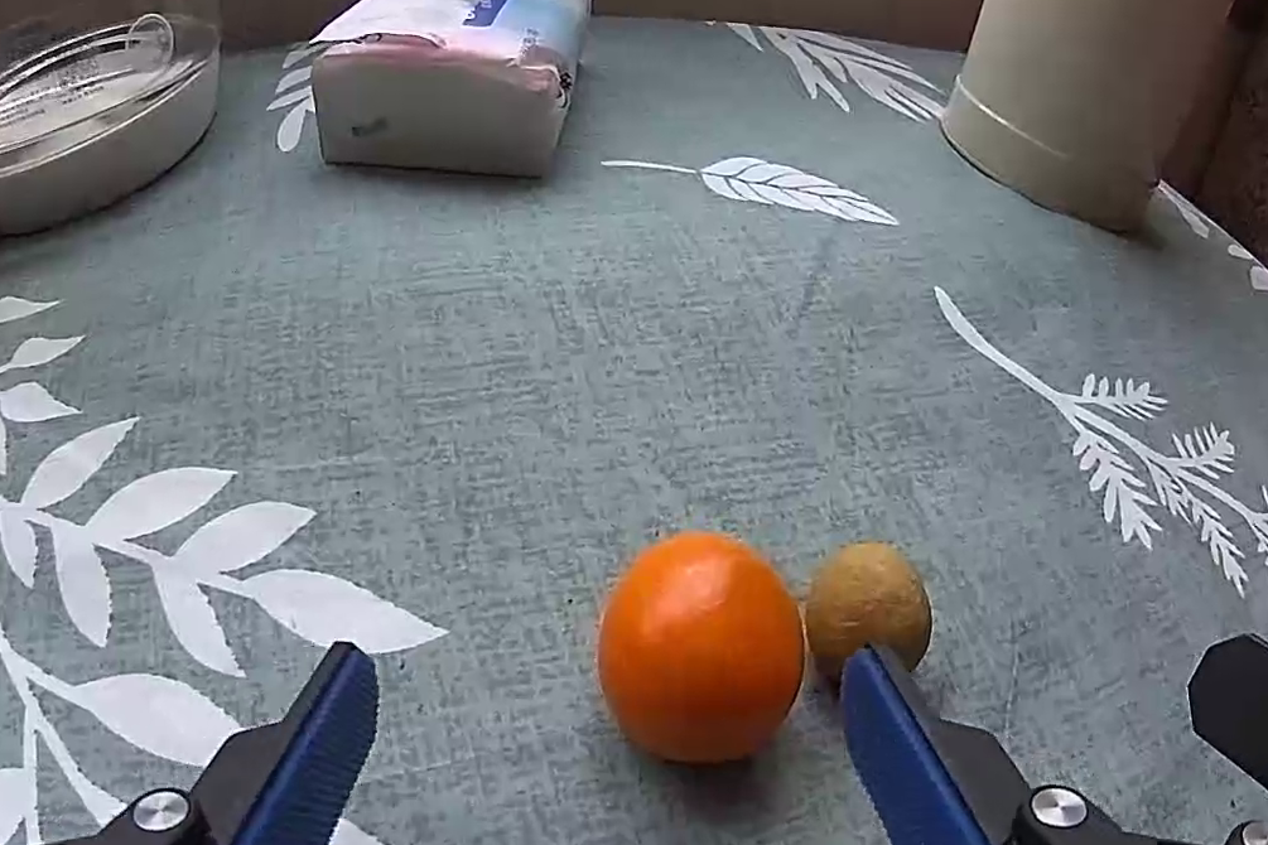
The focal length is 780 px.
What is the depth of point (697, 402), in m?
0.200
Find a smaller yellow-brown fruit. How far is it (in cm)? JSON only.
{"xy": [867, 593], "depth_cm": 14.2}
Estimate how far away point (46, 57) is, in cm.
22.4
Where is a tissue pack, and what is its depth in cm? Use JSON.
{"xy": [447, 68], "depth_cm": 24.6}
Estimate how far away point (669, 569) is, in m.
0.133
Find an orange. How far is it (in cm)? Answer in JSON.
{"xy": [699, 632], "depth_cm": 12.5}
